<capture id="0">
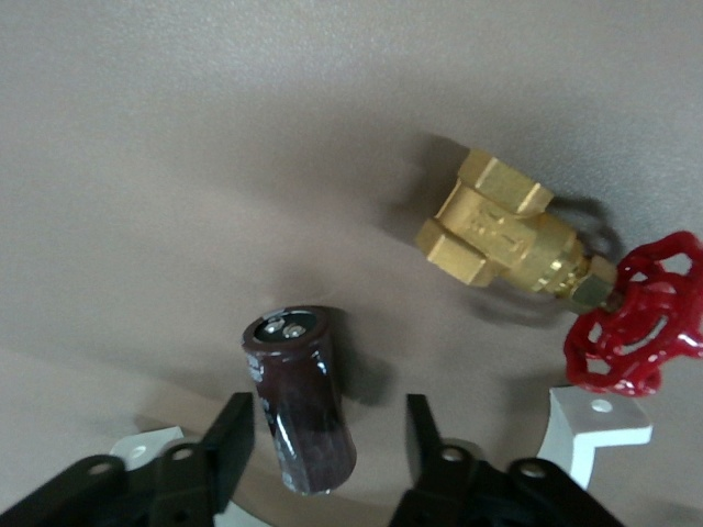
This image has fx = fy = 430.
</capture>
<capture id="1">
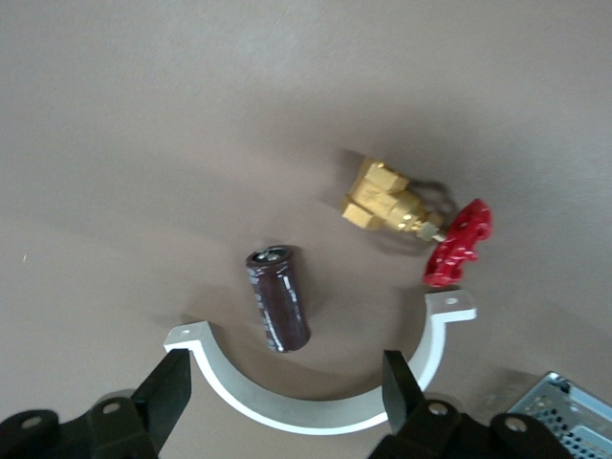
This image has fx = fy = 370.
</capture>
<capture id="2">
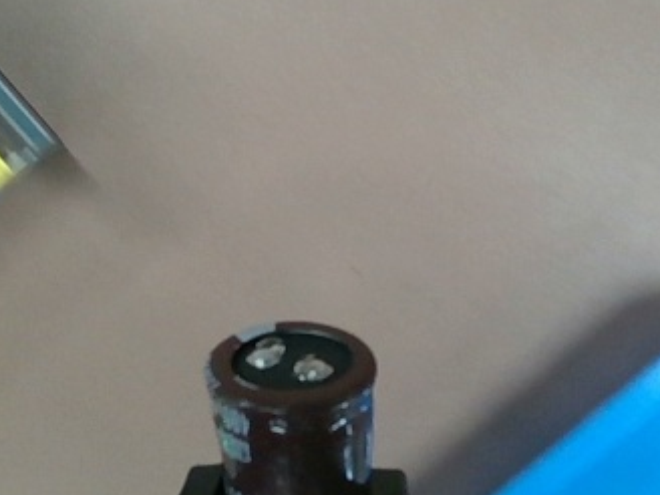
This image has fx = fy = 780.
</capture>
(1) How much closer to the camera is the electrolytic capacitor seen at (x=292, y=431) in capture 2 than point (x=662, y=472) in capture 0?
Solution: 0.050 meters.
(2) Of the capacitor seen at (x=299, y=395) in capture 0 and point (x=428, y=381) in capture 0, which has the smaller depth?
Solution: The capacitor seen at (x=299, y=395) in capture 0.
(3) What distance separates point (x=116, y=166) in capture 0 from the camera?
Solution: 0.139 meters.
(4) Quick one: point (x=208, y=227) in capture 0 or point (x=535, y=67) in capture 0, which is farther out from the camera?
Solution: Point (x=208, y=227) in capture 0.
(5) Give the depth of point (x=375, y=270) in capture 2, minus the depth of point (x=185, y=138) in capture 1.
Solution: 0.099 meters.
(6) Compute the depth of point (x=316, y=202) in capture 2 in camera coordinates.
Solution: 0.311 meters.
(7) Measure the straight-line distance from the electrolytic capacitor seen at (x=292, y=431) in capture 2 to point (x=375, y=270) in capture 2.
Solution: 0.194 meters.
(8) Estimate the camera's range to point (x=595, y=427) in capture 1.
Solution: 0.228 meters.
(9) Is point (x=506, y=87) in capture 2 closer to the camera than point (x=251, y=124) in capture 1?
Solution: No.
